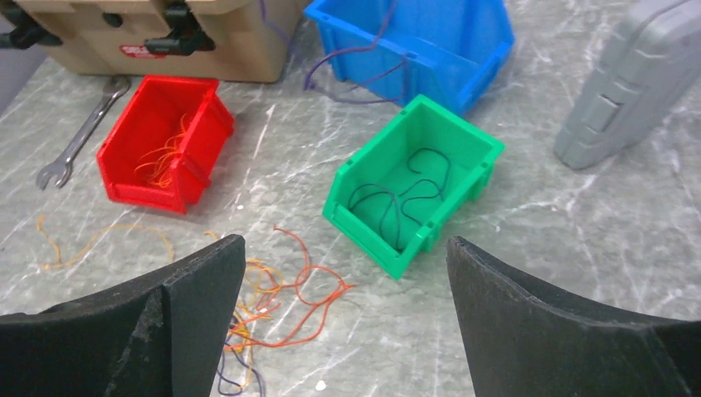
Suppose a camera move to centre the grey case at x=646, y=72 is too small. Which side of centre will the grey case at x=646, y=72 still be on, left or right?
right
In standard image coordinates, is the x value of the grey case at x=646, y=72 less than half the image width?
no
